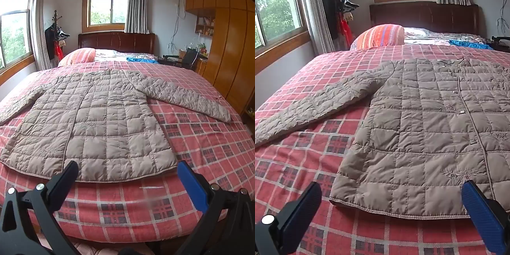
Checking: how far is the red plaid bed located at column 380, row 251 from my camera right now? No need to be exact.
19 centimetres.

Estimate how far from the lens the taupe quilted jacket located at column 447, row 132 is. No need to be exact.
30 centimetres.

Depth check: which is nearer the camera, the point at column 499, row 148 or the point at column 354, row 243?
The point at column 354, row 243.

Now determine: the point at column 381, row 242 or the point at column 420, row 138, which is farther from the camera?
The point at column 420, row 138.

